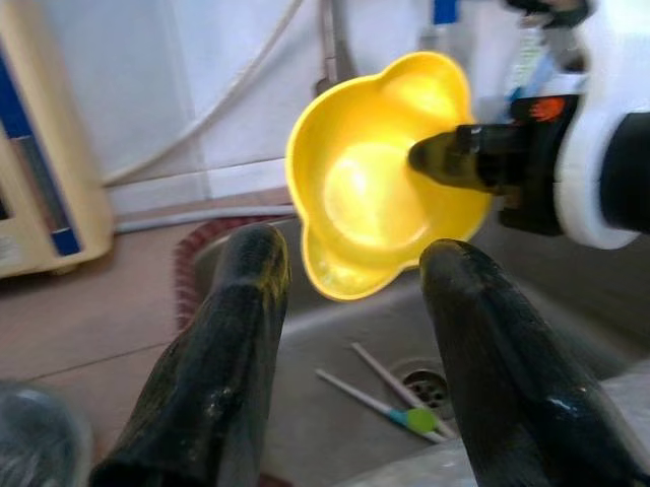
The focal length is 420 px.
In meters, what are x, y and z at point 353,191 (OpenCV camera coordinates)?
(0.015, -0.031, 0.246)

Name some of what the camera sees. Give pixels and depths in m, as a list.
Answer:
- bowl [377, 187]: 0.251 m

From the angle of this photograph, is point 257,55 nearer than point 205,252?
No

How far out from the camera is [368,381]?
0.422 m

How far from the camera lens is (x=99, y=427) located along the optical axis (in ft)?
0.642

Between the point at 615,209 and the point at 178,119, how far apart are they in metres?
0.427

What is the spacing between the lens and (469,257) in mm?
88

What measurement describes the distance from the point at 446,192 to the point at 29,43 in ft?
0.923

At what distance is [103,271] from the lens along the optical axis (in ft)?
1.128

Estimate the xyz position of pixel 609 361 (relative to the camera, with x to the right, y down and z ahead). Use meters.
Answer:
(0.284, 0.121, 0.409)

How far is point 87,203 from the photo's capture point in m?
0.311

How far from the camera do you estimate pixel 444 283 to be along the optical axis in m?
0.088

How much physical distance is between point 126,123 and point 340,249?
0.333 metres

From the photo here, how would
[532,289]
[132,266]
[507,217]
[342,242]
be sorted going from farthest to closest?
[532,289]
[132,266]
[342,242]
[507,217]

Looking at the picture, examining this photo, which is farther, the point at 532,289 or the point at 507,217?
the point at 532,289

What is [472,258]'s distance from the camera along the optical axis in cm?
8.8

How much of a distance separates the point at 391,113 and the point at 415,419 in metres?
0.272

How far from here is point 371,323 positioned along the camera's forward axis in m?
0.502
